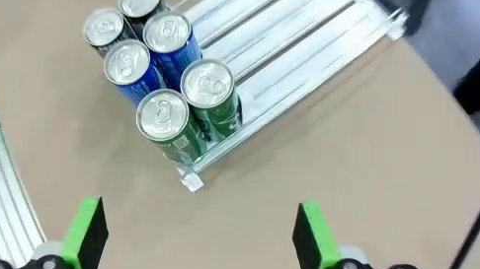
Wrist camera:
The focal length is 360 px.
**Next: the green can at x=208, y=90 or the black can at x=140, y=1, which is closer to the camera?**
The green can.

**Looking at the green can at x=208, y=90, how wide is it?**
45 mm.

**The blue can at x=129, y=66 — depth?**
359 mm.

